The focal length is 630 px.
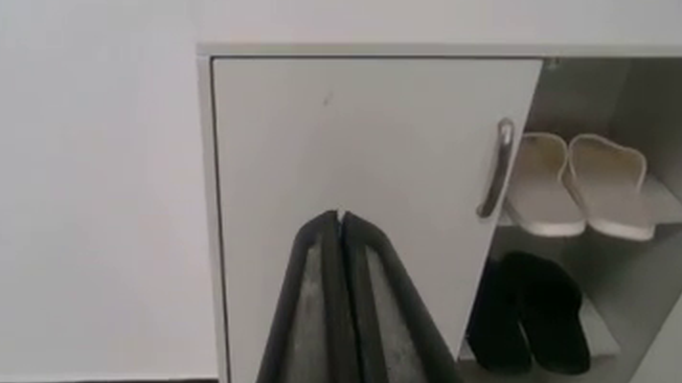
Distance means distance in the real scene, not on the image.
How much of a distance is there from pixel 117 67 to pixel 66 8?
81mm

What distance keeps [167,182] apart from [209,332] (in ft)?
0.963

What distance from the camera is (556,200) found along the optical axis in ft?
2.207

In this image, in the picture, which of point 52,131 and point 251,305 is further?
point 52,131

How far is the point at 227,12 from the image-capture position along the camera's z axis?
1.574 ft

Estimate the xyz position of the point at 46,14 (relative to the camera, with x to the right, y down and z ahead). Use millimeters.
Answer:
(-321, -193, 680)

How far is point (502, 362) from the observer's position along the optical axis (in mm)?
757

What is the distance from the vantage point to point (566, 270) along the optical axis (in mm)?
947

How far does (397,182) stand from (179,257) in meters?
0.471

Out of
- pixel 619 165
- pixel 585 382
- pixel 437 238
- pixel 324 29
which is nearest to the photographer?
pixel 324 29

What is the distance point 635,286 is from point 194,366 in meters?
0.676

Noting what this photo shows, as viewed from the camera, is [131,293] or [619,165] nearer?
[619,165]

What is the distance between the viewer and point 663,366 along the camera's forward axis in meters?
0.724

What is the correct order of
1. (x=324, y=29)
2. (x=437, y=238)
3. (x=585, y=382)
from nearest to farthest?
(x=324, y=29)
(x=437, y=238)
(x=585, y=382)

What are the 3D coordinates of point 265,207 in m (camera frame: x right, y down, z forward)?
(-0.063, 0.014, 0.513)

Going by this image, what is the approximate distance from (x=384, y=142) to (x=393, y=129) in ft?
0.043

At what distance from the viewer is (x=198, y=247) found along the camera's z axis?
34.77 inches

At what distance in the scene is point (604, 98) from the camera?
84.7 cm

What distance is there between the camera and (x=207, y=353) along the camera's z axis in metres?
1.006

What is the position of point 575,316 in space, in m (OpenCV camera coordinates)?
(0.305, 0.165, 0.833)

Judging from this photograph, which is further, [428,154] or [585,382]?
[585,382]

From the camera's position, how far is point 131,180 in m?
0.808

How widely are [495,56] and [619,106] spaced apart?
44.0 cm
